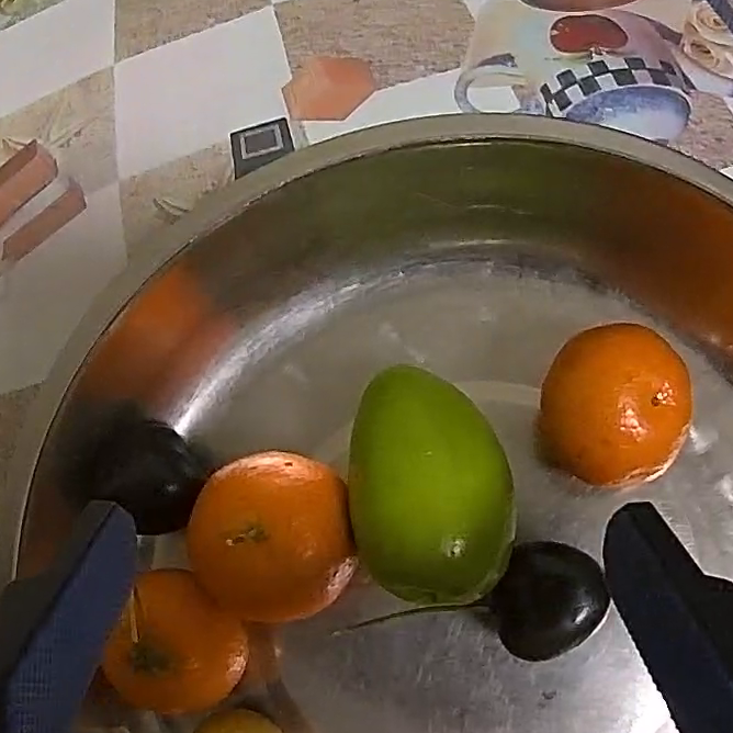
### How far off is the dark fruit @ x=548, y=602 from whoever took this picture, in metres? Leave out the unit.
0.132

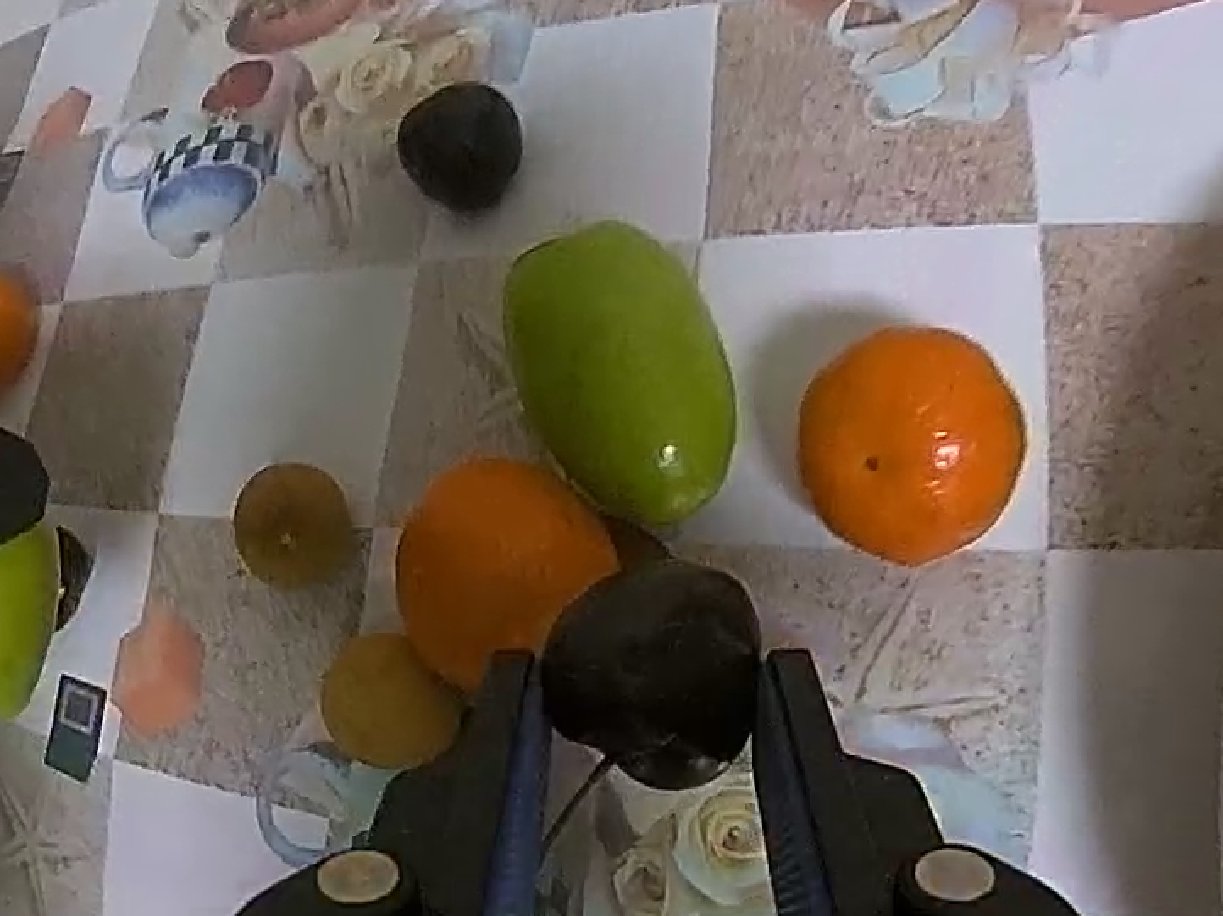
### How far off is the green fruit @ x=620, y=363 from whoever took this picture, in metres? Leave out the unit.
0.167

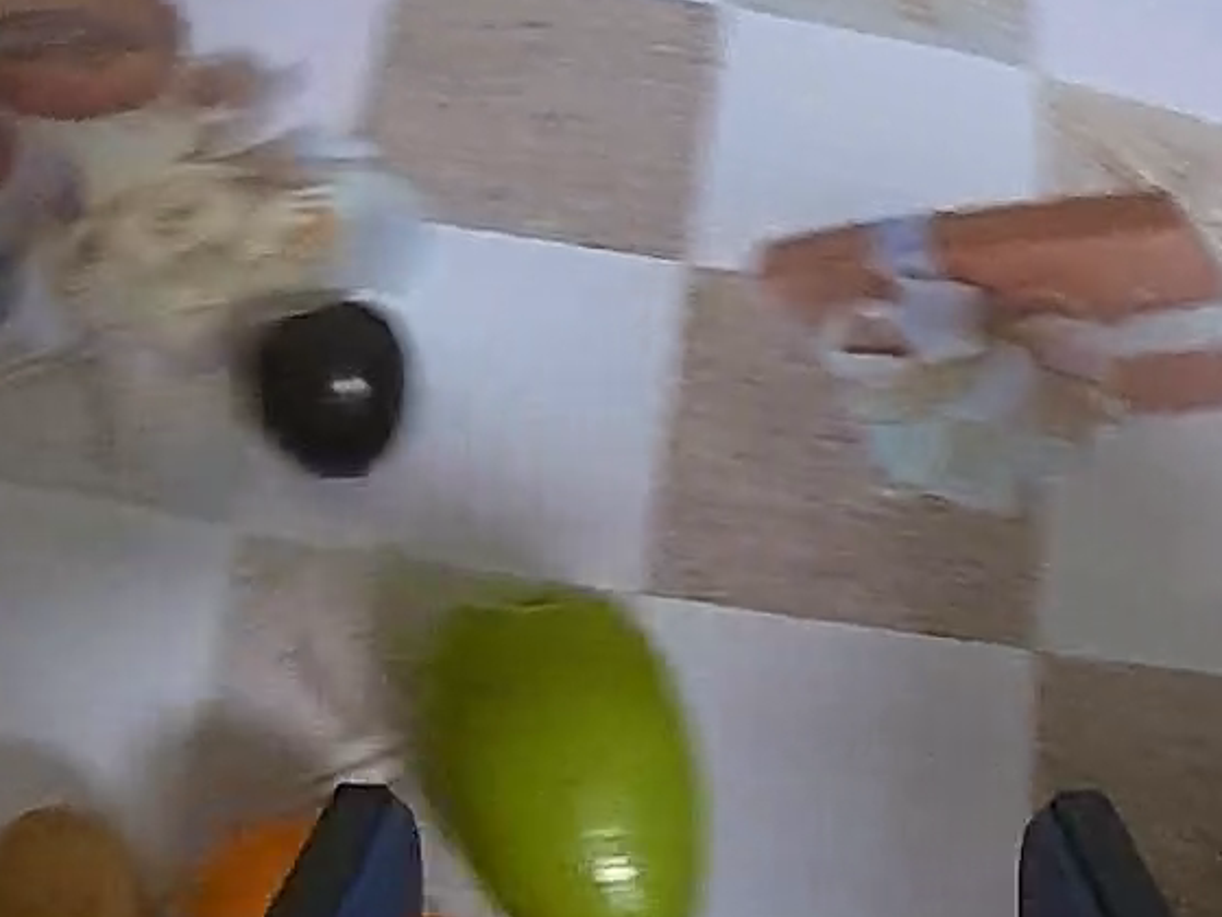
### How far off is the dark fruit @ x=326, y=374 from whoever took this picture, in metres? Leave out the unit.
0.199

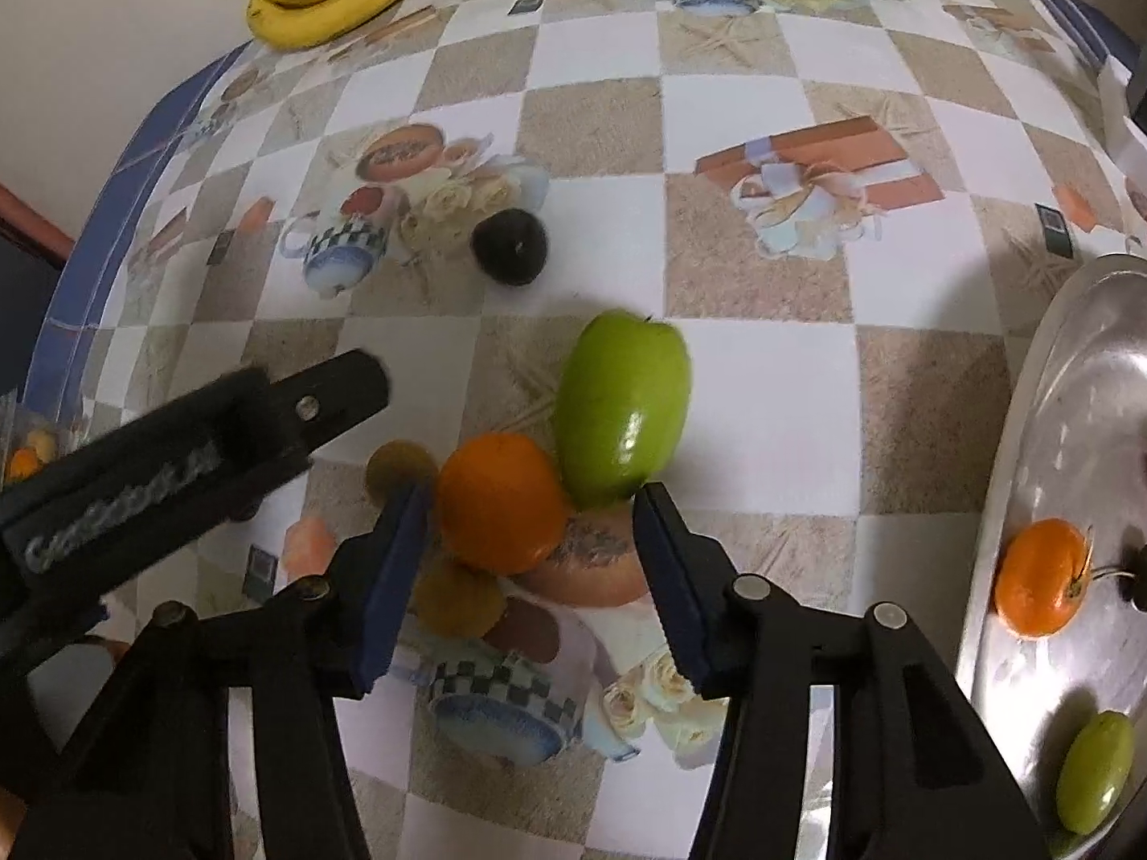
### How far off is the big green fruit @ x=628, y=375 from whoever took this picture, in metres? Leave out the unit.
0.117

